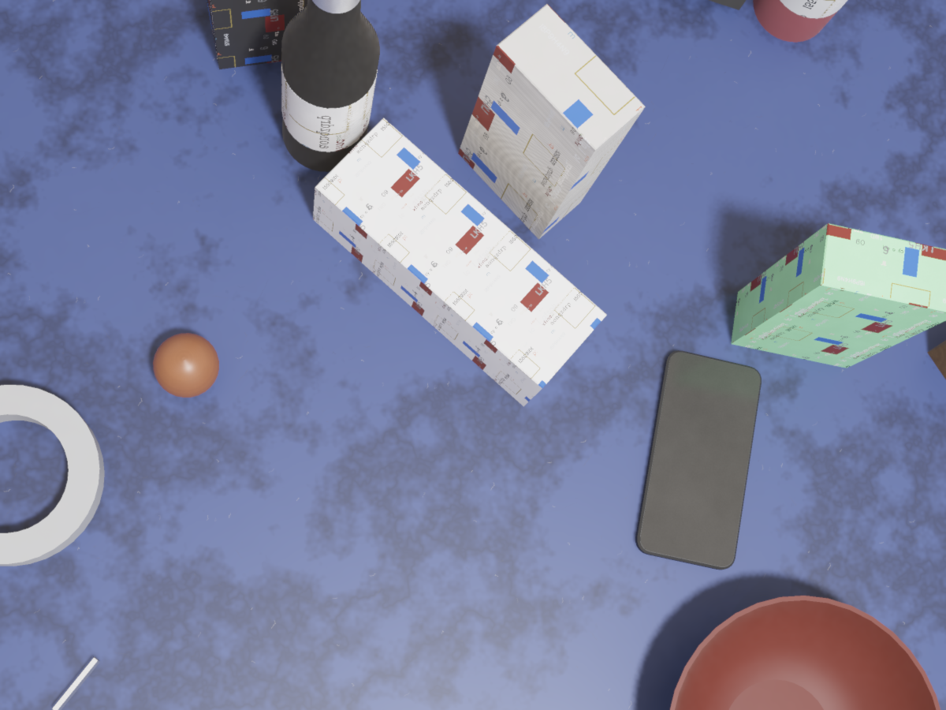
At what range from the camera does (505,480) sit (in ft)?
2.96

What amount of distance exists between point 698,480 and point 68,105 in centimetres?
51.1

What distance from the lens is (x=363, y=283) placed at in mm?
917

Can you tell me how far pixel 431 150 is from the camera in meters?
0.94

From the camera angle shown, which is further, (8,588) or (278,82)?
(278,82)

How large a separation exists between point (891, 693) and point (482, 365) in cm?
35.1

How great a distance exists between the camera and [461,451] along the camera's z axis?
35.52 inches

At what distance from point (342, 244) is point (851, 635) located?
0.44 metres

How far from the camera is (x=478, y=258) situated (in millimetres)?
859

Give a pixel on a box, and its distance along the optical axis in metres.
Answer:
(454, 262), 0.857 metres

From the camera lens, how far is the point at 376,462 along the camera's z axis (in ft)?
2.93

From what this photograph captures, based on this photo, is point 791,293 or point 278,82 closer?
point 791,293

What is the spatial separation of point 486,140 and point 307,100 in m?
0.13

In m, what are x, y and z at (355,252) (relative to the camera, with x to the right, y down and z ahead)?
(-0.082, -0.071, 0.911)

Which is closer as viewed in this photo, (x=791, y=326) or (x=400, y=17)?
(x=791, y=326)

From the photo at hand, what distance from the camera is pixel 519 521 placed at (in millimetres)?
898

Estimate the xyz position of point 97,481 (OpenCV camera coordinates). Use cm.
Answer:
(-24.1, 8.1, 84.1)

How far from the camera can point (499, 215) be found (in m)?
0.94
